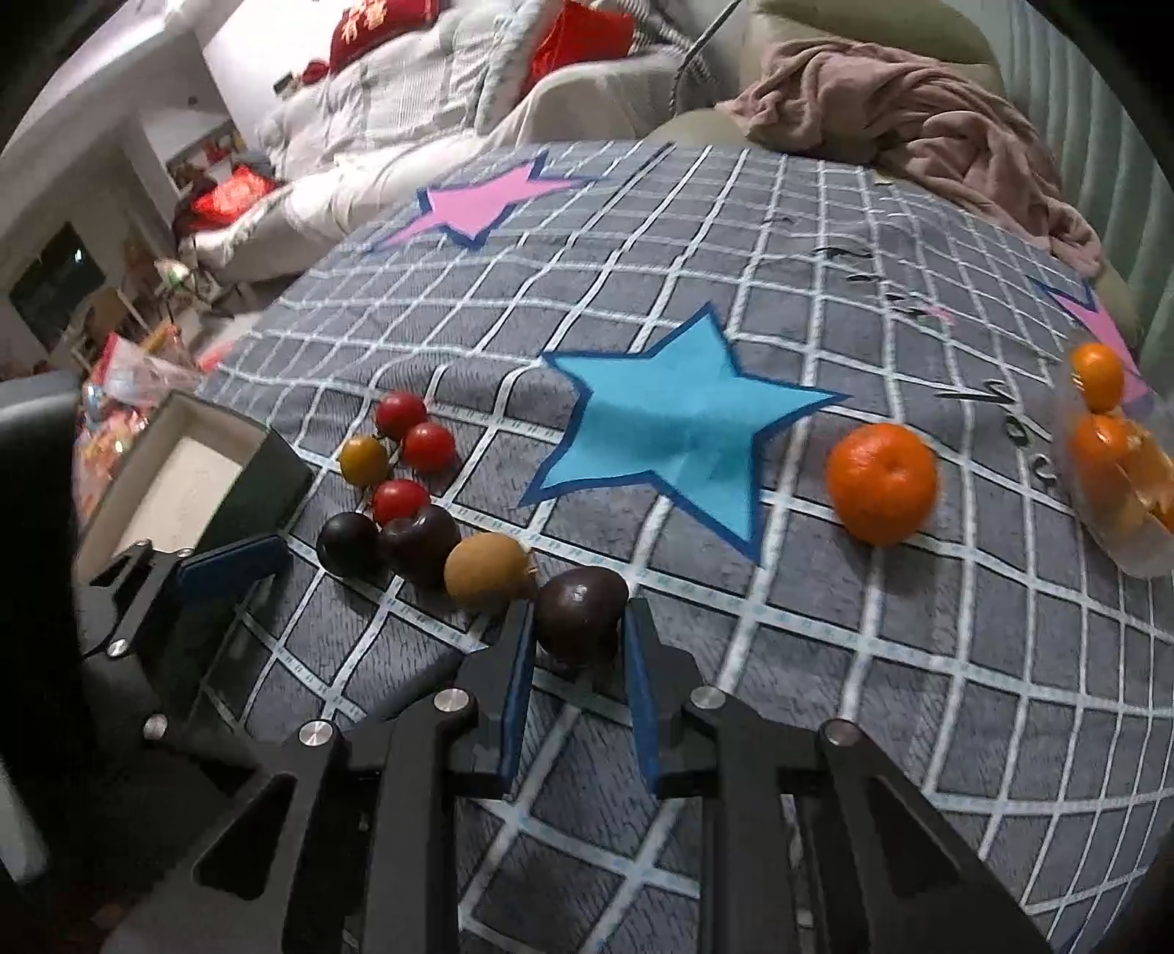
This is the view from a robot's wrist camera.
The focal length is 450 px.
Query: Is the tan fruit located at (489, 571) small enough across to fit a 2 inches opening?
Result: Yes
Query: How far would I have to move to get from the loose orange located at (881, 481) to the dark purple fruit located at (580, 613) in a straight line? [inches] Round it.
Result: 4
Query: How far do you reckon the blue star located at (676, 434) is from the tan fruit located at (489, 571)? [inches] Round it.
Result: 3
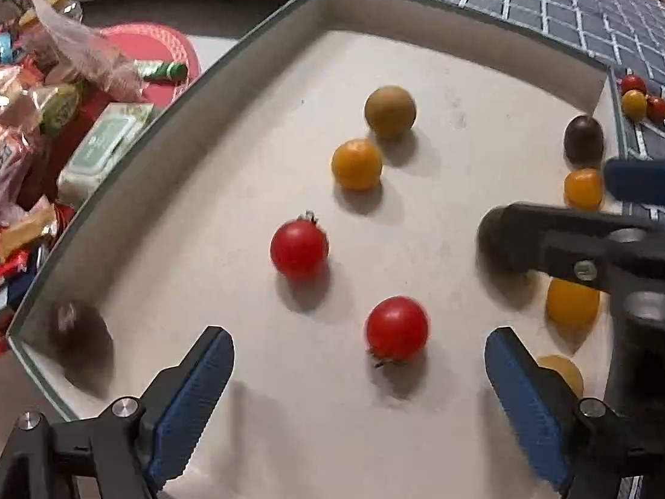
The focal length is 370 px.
Query: How far would I have to move to get from the red tomato located at (397, 327) to the brown-green fruit located at (389, 111) in a straight line? [inches] Round it.
Result: 4
